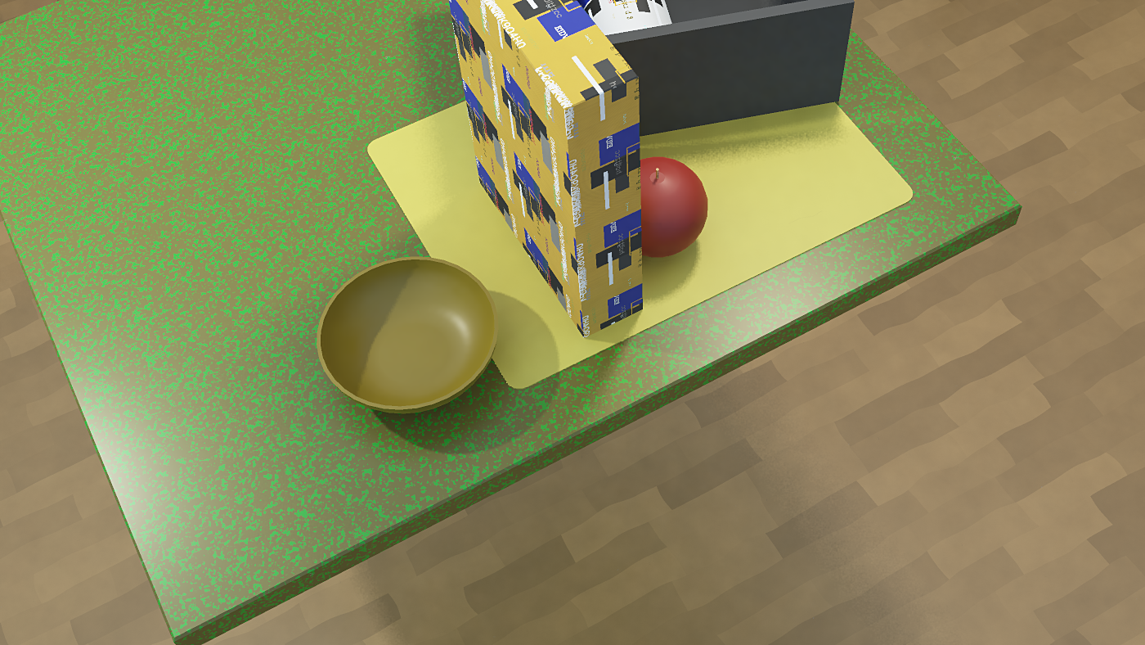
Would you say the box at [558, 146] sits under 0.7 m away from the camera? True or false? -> False
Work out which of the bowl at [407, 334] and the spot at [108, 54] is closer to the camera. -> The bowl at [407, 334]
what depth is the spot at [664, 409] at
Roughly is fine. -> Roughly 1.90 m
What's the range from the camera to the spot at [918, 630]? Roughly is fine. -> Roughly 1.71 m
